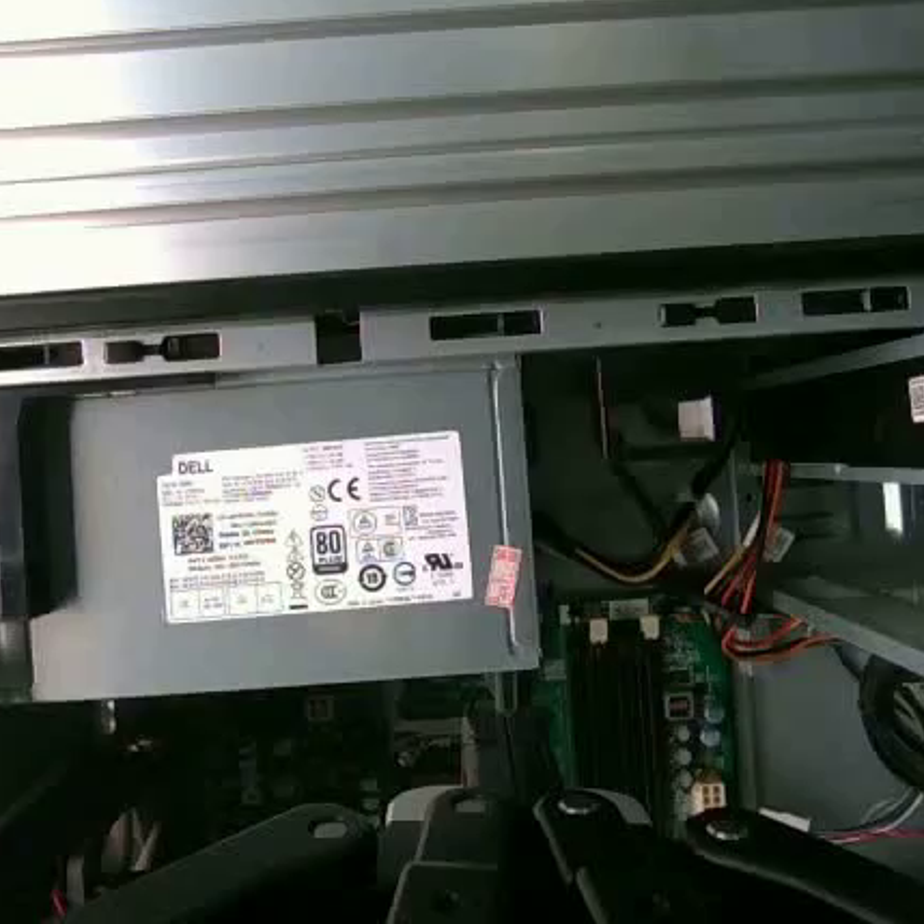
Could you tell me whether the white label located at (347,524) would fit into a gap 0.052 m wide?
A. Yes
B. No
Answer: A
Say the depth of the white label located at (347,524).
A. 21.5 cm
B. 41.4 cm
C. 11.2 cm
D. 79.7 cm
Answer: A
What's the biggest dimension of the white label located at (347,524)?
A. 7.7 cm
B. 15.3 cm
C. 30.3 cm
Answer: A
